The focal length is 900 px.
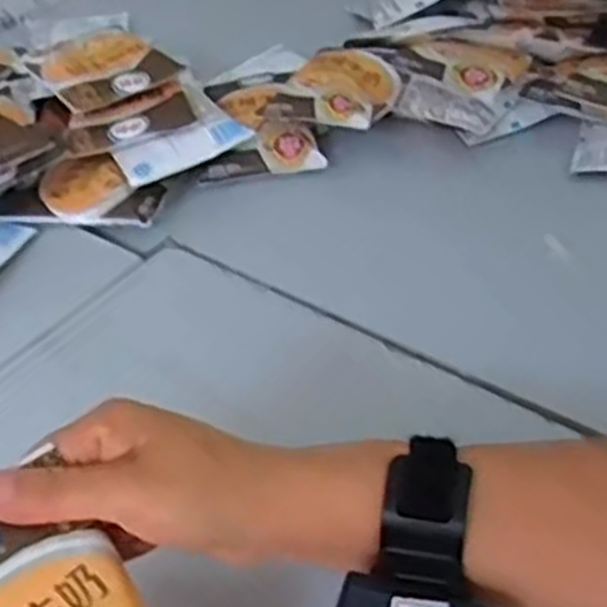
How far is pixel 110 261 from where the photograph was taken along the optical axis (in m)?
0.66

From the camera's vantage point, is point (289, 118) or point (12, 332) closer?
point (12, 332)

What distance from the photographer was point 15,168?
26.84 inches

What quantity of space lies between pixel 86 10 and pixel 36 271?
506 millimetres

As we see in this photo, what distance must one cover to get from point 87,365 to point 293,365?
0.417 ft

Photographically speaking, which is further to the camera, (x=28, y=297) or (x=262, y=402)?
(x=28, y=297)

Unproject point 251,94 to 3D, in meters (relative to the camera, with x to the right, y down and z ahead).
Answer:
(-0.042, -0.175, 0.759)

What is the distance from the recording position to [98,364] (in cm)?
58.5

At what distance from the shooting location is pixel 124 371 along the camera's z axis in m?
0.58

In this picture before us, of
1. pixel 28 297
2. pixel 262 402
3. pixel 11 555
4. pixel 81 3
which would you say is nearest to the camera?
pixel 11 555

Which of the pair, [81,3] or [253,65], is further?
[81,3]

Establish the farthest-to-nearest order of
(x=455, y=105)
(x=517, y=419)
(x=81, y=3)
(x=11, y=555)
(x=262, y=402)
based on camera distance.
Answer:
(x=81, y=3) > (x=455, y=105) > (x=262, y=402) > (x=517, y=419) > (x=11, y=555)

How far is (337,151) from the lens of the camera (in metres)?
0.73

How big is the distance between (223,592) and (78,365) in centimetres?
18.9

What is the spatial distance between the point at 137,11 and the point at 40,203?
475 millimetres

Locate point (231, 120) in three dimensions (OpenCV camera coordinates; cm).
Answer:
(-5.4, -14.3, 70.9)

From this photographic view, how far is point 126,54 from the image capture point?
751 millimetres

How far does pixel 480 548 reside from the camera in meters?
0.38

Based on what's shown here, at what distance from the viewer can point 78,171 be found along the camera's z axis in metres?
0.71

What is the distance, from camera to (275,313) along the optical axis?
59.5cm

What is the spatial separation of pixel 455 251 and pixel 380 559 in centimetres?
36.1

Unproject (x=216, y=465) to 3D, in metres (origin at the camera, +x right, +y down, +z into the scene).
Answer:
(-0.034, 0.066, 0.376)
